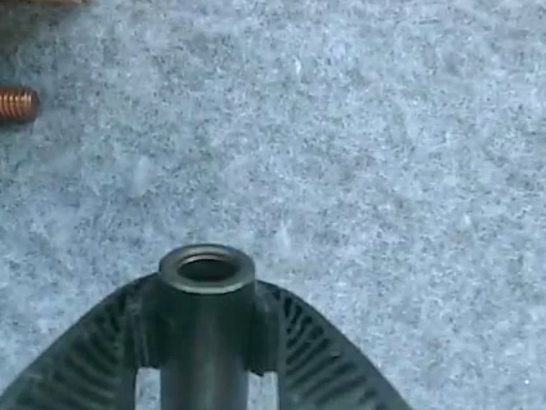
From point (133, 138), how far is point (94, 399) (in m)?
0.09

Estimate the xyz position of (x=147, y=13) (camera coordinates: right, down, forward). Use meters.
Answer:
(-0.037, -0.056, 0.169)

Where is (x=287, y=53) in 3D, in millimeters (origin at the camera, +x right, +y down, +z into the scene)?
(4, -44, 168)

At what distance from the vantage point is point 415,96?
16.6 centimetres

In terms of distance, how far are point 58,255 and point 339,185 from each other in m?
0.08

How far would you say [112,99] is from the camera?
16.8 centimetres

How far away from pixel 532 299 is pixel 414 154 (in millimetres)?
51

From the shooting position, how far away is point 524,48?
16.5cm

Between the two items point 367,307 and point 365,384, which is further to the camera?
point 367,307

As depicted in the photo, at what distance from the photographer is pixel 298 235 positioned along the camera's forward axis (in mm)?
164

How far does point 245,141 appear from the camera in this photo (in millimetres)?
166

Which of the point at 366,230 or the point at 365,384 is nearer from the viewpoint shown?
the point at 365,384

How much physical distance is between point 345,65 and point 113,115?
0.07 metres

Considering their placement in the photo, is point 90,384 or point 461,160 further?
point 461,160

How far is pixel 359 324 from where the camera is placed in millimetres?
162

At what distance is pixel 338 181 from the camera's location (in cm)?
16.5

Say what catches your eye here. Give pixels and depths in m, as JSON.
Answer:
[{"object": "black sleeve", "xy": [204, 359], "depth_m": 0.115}]

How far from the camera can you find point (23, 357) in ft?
0.54
